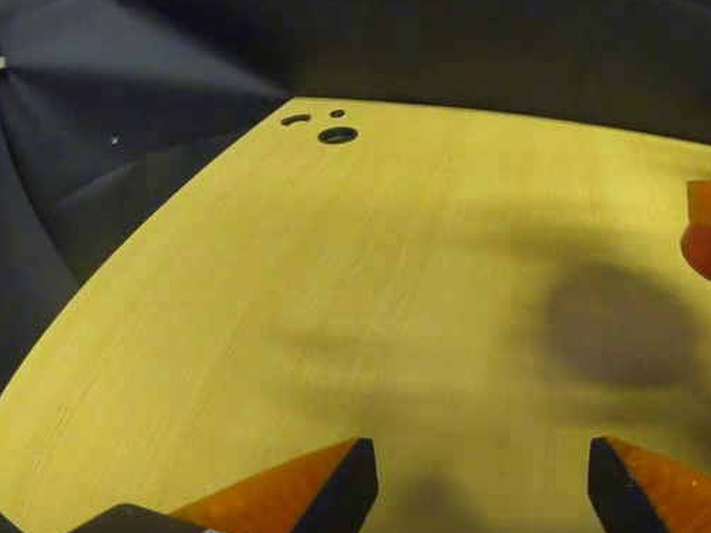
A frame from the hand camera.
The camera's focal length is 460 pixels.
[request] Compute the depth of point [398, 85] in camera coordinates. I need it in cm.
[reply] 62.7 centimetres
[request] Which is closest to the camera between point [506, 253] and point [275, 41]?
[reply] point [506, 253]
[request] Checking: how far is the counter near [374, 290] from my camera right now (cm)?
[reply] 38.0 centimetres
